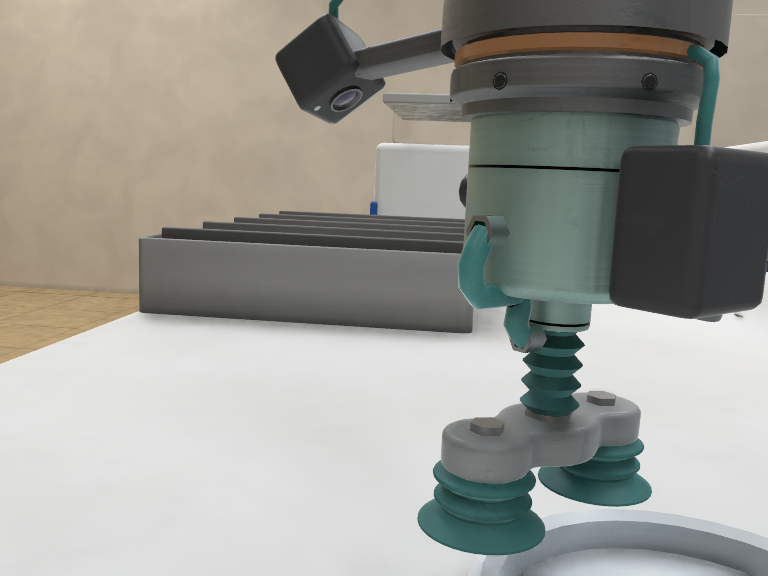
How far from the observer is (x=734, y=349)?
25.01 inches

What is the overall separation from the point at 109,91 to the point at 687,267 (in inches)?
216.50

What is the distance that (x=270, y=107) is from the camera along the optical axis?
496.4 cm

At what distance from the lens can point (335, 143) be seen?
4.945 m

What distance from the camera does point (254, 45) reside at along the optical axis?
4918 mm

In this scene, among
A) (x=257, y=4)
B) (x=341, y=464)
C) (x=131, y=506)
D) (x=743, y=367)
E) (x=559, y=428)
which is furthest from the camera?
(x=257, y=4)

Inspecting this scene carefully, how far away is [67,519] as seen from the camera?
0.280m

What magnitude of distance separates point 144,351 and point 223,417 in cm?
16.9

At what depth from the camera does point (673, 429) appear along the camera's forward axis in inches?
16.34

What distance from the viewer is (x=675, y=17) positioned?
152 millimetres

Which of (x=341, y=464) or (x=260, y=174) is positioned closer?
(x=341, y=464)

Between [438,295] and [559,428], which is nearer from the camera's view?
[559,428]

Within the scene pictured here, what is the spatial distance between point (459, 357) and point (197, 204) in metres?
4.807

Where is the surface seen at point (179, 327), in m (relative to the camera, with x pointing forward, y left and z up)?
(0.633, 0.179, -0.035)

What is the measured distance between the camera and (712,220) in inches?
5.77

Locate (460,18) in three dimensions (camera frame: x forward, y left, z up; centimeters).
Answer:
(17.0, -1.8, 6.3)

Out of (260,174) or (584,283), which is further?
(260,174)

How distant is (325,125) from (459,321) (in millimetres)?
4454

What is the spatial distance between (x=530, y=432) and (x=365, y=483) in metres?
0.155

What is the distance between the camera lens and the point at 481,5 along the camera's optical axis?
163mm

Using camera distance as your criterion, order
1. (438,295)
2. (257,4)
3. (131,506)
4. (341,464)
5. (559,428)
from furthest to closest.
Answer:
(257,4) > (438,295) > (341,464) > (131,506) > (559,428)

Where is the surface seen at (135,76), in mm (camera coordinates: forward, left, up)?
(5048, 1733, 1475)

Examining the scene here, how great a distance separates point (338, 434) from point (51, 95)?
5.493m
